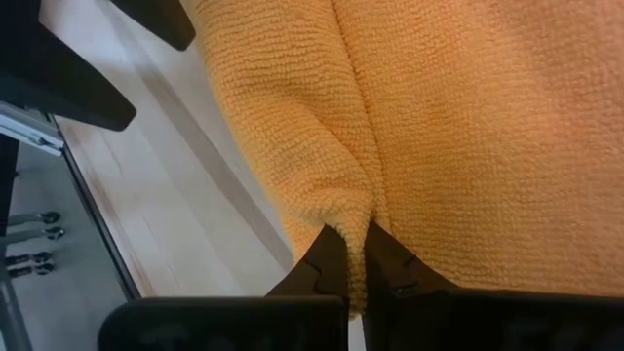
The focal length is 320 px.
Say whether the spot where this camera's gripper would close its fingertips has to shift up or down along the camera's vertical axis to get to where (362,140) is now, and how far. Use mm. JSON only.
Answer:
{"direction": "up", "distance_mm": 31}

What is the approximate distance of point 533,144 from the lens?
8.5 centimetres

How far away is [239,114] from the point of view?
111mm

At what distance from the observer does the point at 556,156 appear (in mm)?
82

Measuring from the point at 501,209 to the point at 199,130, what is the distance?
14.5cm

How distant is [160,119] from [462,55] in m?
0.168

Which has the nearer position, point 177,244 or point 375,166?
point 375,166

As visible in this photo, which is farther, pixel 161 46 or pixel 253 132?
pixel 161 46

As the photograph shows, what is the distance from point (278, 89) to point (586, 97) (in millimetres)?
86

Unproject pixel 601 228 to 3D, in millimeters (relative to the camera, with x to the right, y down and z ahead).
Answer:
(73, 13, 79)

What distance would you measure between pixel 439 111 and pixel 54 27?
1.114ft

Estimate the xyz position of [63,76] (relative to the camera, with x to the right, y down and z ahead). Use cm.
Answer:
(-7.4, -3.0, 9.4)

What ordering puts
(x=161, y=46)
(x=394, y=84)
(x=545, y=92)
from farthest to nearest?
(x=161, y=46)
(x=394, y=84)
(x=545, y=92)

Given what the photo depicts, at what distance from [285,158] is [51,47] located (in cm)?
7.6

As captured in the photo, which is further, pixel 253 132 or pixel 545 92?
pixel 253 132

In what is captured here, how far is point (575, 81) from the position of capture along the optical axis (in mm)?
79

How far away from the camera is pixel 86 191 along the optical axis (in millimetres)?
266

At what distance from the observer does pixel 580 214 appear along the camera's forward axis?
81mm

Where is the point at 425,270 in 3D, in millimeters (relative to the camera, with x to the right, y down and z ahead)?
(25, 20, 69)

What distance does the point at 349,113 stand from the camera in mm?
111

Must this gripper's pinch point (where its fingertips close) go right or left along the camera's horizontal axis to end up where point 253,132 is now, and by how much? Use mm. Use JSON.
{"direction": "left", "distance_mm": 30}

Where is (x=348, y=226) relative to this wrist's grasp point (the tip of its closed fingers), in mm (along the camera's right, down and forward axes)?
(1, -4, -16)

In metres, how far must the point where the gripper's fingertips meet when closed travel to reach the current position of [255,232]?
0.058

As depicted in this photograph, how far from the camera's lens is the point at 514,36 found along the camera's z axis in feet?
0.281

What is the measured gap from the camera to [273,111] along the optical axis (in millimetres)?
109

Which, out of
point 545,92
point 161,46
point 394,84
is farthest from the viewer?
point 161,46

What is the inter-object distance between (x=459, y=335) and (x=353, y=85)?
3.54 inches
